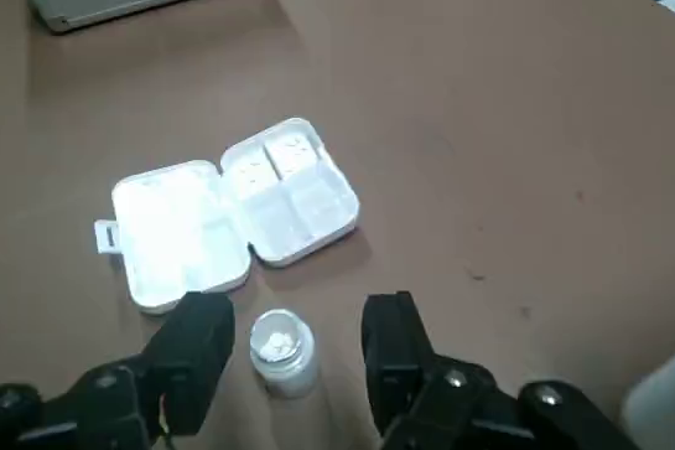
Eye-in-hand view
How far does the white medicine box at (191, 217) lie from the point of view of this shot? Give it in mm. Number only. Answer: 334
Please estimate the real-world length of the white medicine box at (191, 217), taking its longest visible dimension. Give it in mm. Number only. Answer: 153
